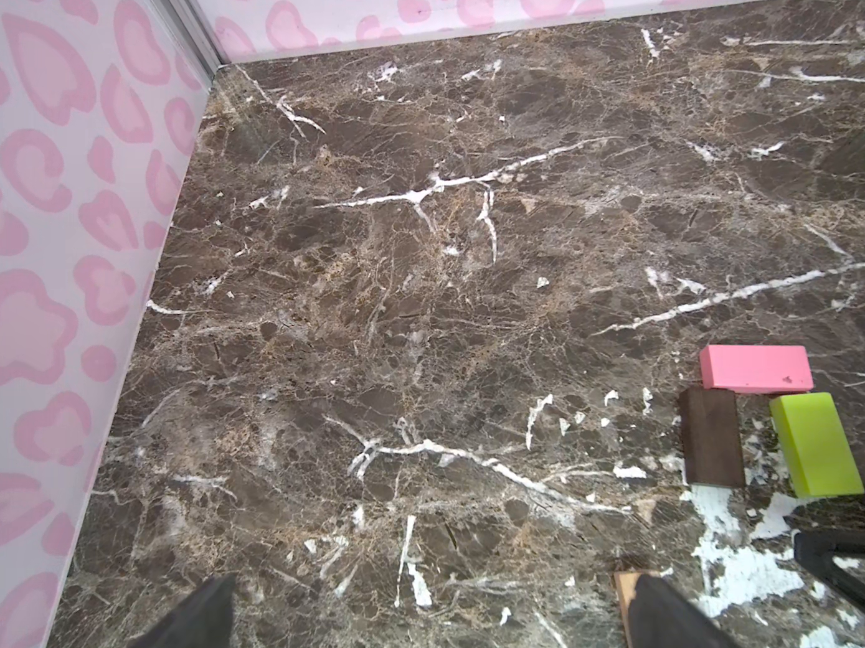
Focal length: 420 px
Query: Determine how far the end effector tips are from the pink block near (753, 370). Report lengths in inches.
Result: Roughly 11.5 inches
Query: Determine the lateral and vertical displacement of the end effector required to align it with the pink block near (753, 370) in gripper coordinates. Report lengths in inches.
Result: Right by 8.6 inches; down by 1.8 inches
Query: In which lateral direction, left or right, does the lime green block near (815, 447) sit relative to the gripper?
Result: Right
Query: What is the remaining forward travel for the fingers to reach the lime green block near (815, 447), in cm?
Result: Roughly 14.9 centimetres
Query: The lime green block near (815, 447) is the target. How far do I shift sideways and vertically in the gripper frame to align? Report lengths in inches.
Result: Right by 9.6 inches; down by 3.0 inches
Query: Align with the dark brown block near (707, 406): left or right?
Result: Right
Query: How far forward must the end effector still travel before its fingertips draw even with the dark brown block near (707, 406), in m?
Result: Roughly 0.175 metres
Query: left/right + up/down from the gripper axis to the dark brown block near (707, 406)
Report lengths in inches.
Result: Right by 7.3 inches; down by 2.5 inches
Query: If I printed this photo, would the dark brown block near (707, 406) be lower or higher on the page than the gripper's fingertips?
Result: Higher
